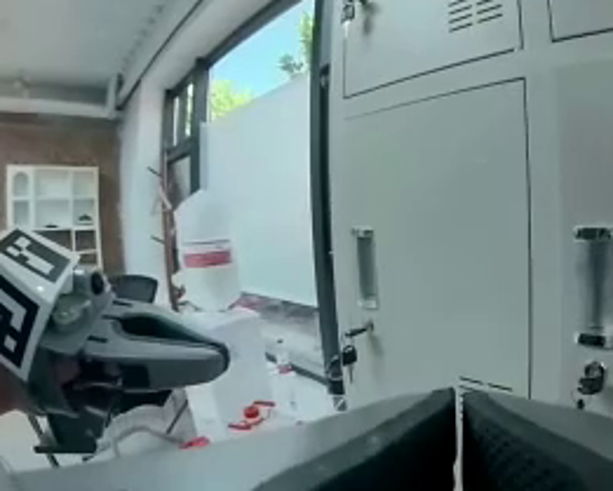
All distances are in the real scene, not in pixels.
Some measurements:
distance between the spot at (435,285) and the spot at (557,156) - 200 millimetres.
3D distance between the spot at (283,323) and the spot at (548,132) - 2212 millimetres.
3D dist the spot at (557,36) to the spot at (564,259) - 219 millimetres.
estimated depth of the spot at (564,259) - 259 millimetres.
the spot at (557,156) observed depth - 255 millimetres.
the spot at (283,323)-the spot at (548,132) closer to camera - The spot at (548,132).
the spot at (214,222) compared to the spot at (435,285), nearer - The spot at (435,285).
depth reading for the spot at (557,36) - 239 millimetres.
